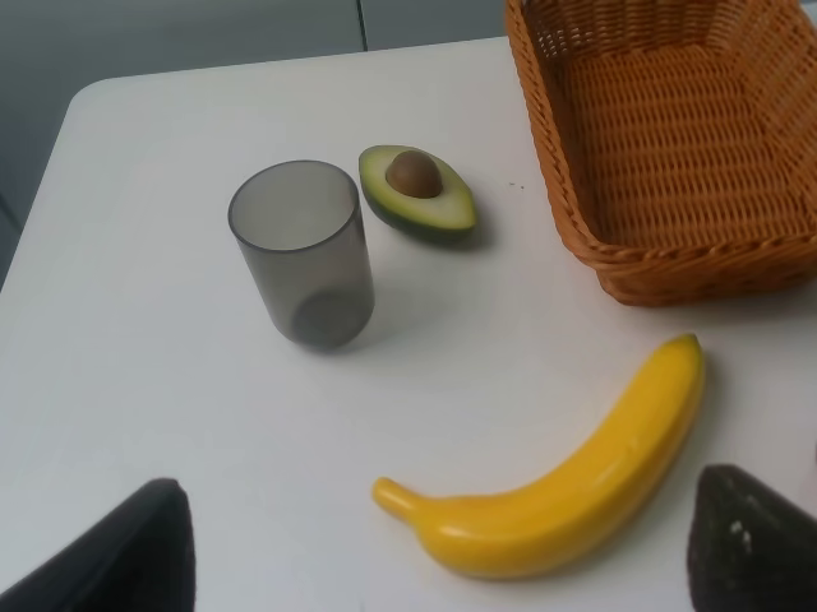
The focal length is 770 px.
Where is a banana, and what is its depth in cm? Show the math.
Pixel: (562, 478)
Opposite edges: (421, 545), (694, 416)
Apparent size = √((694 - 421)² + (545 - 416)²) = 302 px
True size ≈ 15.4 cm
Depth = focal length × true size / apparent size = 770 × 15.4 / 302 = 39.3 cm
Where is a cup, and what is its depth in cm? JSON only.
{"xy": [304, 253], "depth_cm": 39.2}
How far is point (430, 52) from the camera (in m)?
0.654
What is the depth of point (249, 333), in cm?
48.3
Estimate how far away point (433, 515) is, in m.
0.374
